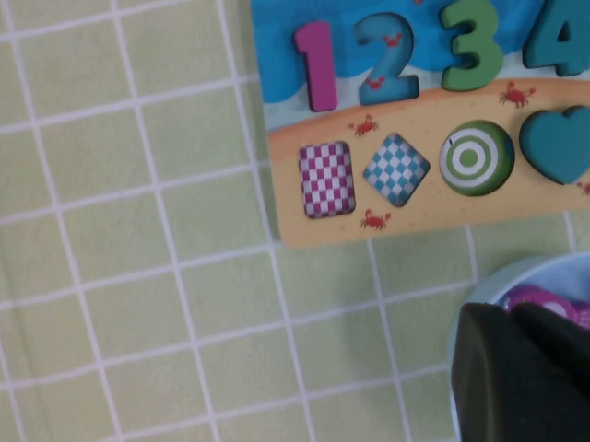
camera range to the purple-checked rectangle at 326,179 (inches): 10.0
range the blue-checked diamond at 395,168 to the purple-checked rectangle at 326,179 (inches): 1.2
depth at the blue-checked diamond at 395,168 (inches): 10.0
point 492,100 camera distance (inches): 9.9
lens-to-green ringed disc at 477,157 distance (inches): 10.0
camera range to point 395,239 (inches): 10.2
